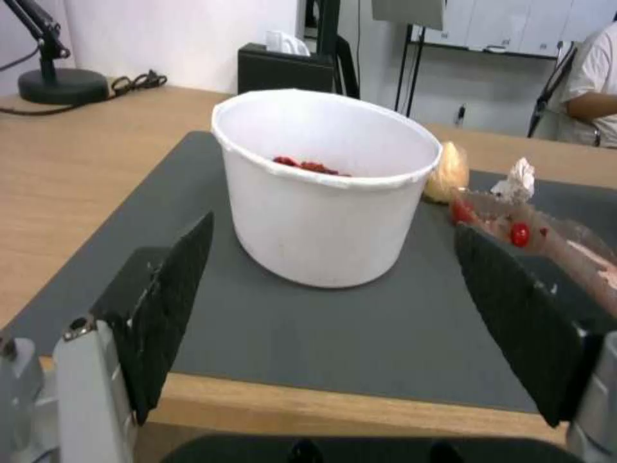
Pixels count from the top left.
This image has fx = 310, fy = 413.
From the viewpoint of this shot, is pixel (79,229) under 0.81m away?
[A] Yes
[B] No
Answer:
[A] Yes
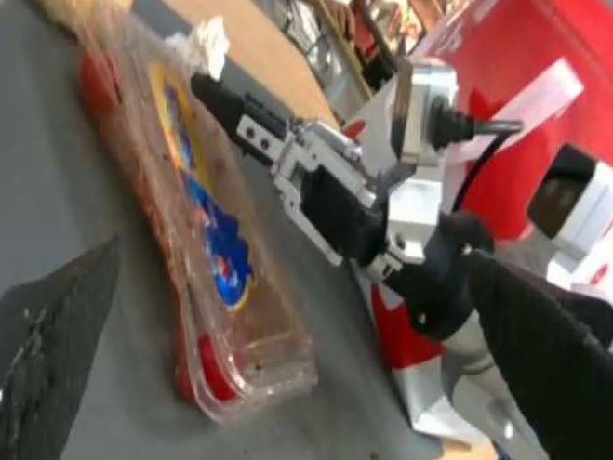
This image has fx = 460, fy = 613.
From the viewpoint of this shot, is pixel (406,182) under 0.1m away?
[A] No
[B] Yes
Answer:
[A] No
